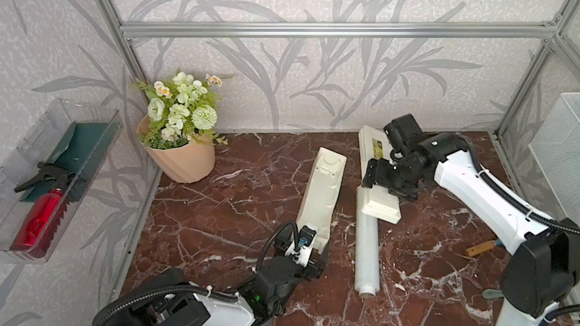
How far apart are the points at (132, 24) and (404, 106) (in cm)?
86.2
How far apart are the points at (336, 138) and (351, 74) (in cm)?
23.1
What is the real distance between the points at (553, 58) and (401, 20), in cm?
45.7
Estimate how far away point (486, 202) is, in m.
0.529
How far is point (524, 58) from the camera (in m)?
1.060
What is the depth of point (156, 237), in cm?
97.5
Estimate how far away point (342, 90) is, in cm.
115.0
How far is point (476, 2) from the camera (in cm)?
93.4
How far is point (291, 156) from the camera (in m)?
1.165
